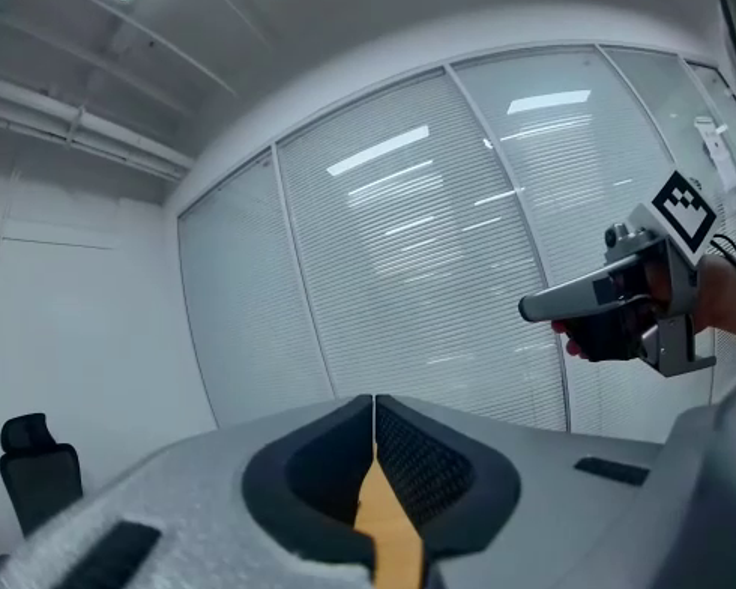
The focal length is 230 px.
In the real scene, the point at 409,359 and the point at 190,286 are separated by 164 centimetres, point to point.
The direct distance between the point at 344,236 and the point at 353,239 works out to 5 centimetres.
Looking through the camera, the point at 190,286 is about 147 centimetres away.
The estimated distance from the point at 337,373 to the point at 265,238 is 86 centimetres.
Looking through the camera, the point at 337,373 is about 111 centimetres away.
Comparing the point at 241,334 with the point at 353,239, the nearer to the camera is the point at 353,239.
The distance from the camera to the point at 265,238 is 123 centimetres.
